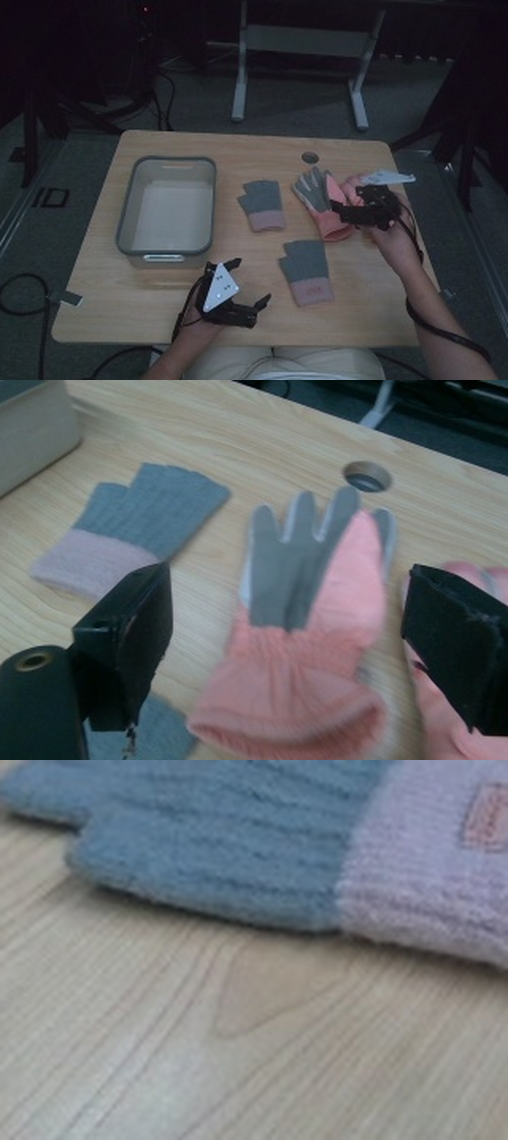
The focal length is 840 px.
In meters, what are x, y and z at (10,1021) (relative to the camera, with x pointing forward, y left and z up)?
(0.174, 0.051, -0.015)

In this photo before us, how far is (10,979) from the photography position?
184 mm

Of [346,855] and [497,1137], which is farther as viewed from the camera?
[346,855]

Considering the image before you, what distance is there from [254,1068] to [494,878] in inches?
2.72

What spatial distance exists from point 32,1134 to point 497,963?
0.105 meters

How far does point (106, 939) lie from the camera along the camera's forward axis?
7.71 inches

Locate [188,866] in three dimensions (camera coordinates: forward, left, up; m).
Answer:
(0.203, 0.016, 0.020)

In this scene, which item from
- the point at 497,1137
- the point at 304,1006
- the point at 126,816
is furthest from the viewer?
the point at 126,816

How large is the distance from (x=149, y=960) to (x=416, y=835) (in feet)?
0.232

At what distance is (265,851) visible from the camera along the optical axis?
20.8 cm

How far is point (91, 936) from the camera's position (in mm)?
196

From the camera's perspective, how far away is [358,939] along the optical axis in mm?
203

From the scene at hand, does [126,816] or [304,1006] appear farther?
[126,816]

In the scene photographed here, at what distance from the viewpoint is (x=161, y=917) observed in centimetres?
20.4

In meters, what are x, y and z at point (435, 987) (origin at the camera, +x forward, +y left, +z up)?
(0.194, -0.038, -0.007)

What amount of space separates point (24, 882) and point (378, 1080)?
0.099 metres

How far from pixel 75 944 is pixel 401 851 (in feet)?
0.259

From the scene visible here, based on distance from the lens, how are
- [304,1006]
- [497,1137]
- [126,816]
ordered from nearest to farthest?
[497,1137]
[304,1006]
[126,816]

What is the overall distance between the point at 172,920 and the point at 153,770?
0.056 m

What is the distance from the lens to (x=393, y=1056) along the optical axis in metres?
0.178

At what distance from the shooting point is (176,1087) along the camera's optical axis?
0.546 ft

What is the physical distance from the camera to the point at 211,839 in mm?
211
